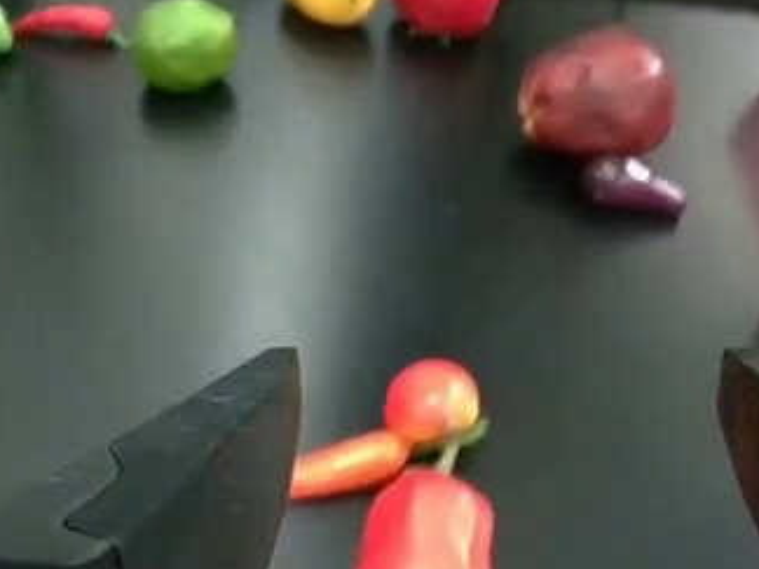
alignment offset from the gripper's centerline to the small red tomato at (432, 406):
0.02m left; 0.08m down
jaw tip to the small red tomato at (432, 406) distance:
0.15m
